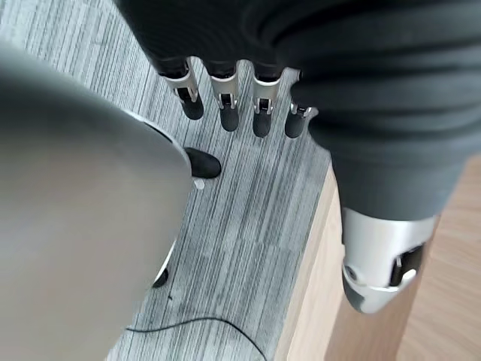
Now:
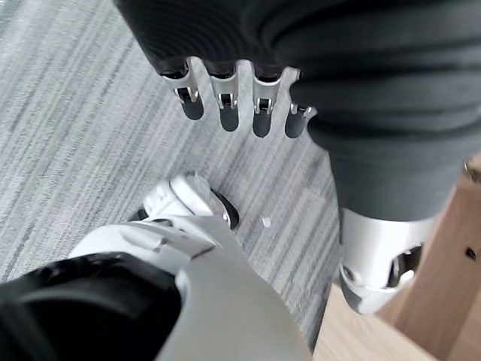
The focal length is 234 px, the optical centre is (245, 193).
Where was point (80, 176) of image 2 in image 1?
out of view
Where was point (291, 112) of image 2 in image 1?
on the gripper
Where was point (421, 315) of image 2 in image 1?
hidden
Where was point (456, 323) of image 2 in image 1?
hidden
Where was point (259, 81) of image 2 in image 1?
on the gripper
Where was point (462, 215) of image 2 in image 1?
hidden
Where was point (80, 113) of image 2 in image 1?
out of view
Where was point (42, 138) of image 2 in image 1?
out of view
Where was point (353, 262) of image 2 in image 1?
on the gripper
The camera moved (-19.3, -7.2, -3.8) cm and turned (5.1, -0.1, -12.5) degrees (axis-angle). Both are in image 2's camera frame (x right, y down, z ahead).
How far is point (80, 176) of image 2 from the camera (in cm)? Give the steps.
Same point in image 1: out of view, so can't triangulate
Estimated depth ≈ 54.6 cm
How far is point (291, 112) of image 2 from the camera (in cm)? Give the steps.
Same point in image 1: it moves with the camera, so can't triangulate
Estimated depth ≈ 14.9 cm
